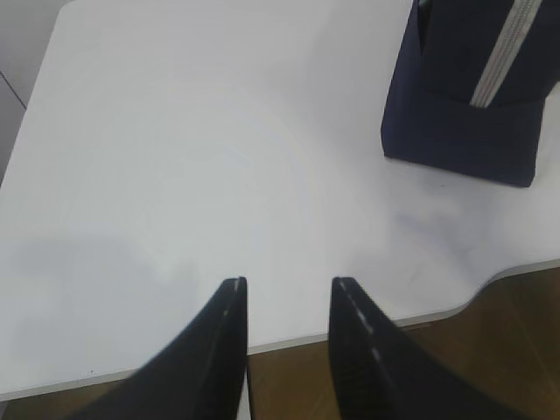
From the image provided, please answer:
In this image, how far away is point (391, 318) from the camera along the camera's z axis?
13.49 inches

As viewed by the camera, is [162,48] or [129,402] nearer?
[129,402]

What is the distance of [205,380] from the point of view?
0.07m

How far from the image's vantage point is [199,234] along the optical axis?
40.8 cm

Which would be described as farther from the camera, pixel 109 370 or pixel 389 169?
pixel 389 169

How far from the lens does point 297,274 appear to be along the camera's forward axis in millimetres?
373

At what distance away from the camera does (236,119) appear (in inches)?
19.60

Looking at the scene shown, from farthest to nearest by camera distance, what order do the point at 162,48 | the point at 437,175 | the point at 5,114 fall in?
the point at 5,114
the point at 162,48
the point at 437,175

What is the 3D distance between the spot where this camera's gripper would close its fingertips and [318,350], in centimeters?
28.3

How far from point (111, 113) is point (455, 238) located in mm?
410

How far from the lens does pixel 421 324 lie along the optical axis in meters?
0.35

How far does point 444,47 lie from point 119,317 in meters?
0.34

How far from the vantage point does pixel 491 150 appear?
383 millimetres

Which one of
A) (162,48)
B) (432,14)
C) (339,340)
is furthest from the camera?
(162,48)

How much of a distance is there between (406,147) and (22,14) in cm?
63.7

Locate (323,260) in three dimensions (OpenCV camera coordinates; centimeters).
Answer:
(3.8, 5.7, 37.9)

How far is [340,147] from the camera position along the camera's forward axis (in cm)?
45.5

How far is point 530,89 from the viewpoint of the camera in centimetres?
32.4

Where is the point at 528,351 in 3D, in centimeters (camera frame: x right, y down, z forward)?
(55.3, 34.6, 96.5)

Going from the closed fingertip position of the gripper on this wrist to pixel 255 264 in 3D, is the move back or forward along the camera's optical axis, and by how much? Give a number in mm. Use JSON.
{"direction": "forward", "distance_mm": 263}

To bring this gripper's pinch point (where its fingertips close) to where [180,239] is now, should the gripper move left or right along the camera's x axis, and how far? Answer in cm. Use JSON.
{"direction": "left", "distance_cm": 9.6}

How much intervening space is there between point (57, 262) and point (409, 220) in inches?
12.90

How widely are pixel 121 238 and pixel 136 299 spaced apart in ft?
0.23

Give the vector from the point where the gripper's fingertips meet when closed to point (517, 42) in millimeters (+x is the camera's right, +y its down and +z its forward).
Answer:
(157, -139, 173)

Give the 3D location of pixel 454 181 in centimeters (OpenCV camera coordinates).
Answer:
(16.7, -1.4, 41.4)

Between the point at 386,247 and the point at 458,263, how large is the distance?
0.06 m
